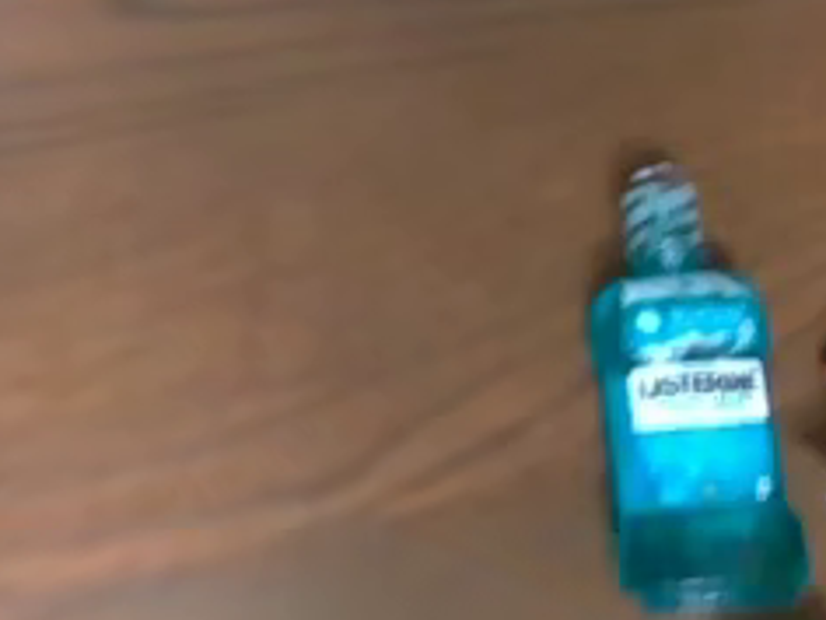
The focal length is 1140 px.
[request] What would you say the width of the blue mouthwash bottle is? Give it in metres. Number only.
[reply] 0.068
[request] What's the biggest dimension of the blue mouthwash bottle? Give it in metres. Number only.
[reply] 0.189
